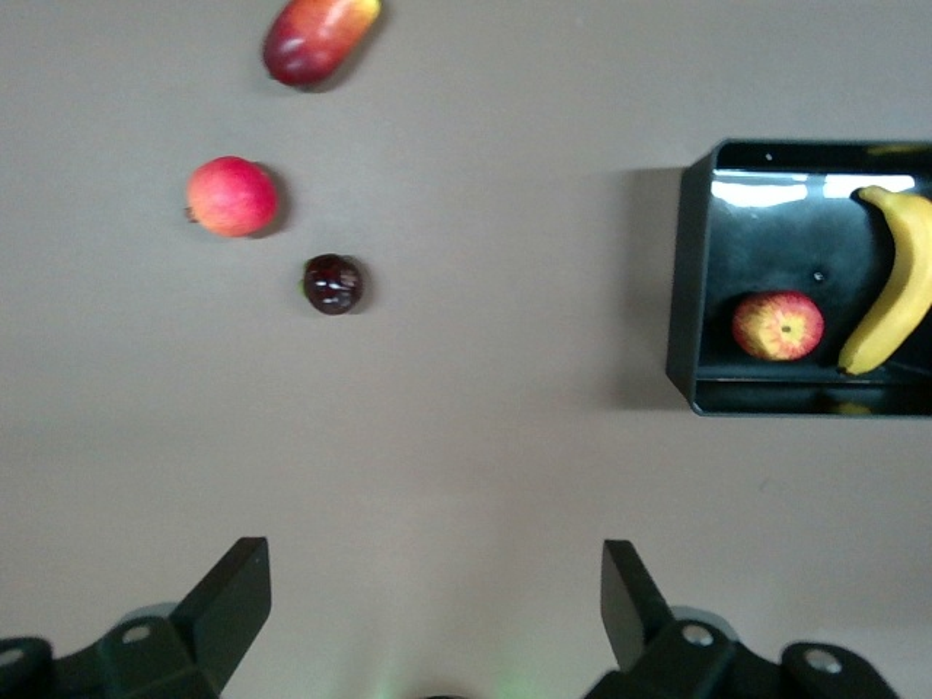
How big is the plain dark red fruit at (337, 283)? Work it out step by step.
Physical size ≈ 5.7 cm
Opposite edges: (303, 283), (363, 283)
Size in pixels = 363 − 303 = 60 px
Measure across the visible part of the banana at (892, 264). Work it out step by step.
Physical size ≈ 16.7 cm
Opposite edges: (881, 363), (901, 193)
Size in pixels = √((901 − 881)² + (363 − 193)²) = 171 px
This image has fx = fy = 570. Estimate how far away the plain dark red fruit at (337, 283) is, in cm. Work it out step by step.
Depth = focal length × physical size ÷ size in pixels = 570 × 5.7 ÷ 60 = 54.1 cm
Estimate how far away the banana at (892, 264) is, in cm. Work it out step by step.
Depth = focal length × physical size ÷ size in pixels = 570 × 16.7 ÷ 171 = 55.7 cm
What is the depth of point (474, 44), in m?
0.548
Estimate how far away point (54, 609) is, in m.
0.682
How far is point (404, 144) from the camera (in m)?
0.569
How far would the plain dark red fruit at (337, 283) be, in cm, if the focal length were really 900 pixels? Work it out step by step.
Depth = focal length × physical size ÷ size in pixels = 900 × 5.7 ÷ 60 = 85.5 cm
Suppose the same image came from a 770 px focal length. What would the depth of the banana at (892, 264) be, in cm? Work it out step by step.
Depth = focal length × physical size ÷ size in pixels = 770 × 16.7 ÷ 171 = 75.2 cm
